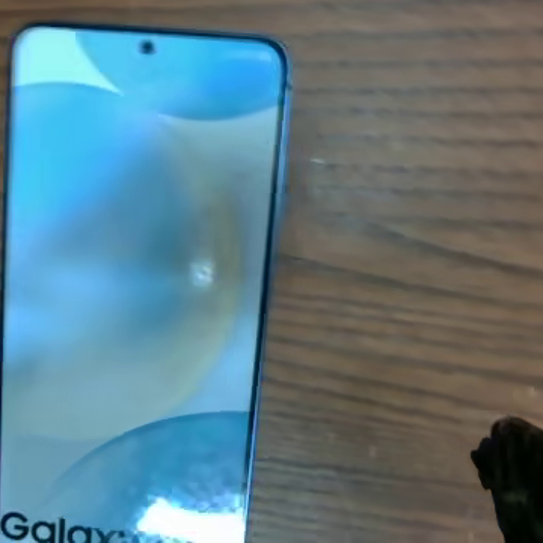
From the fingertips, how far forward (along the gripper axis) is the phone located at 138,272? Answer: The forward offset of the phone located at 138,272 from the gripper's fingertips along the gripper's pointing direction is 0.049m.
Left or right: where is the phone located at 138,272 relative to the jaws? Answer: Relative to the end effector, the phone located at 138,272 falls on the left.
